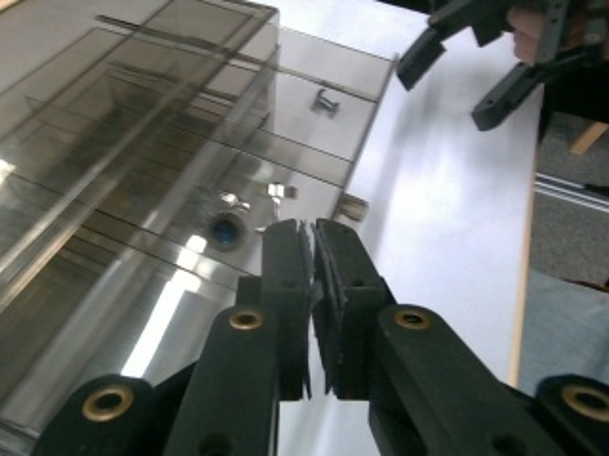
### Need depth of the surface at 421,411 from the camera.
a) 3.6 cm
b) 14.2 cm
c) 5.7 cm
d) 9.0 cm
c)

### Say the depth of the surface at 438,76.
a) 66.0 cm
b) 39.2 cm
b)

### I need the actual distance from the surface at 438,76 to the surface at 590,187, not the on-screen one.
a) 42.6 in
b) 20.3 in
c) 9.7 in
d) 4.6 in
a)

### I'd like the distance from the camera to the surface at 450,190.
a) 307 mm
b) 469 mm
a)

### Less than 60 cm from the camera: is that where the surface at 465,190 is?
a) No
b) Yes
b)

